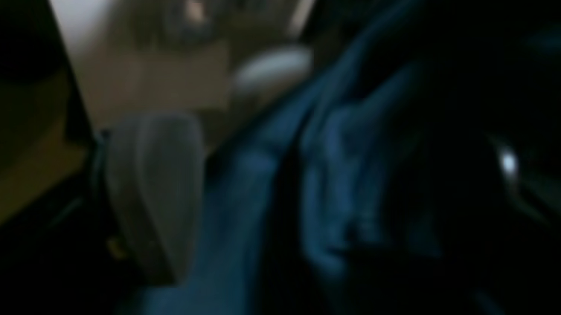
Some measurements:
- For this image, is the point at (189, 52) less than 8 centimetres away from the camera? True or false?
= false
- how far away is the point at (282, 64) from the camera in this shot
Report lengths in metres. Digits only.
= 0.175
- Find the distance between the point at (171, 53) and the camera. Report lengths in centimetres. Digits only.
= 18.8
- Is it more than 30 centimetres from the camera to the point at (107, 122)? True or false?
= false
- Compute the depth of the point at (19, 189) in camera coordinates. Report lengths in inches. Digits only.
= 39.2
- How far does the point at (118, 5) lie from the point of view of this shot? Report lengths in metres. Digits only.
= 0.192
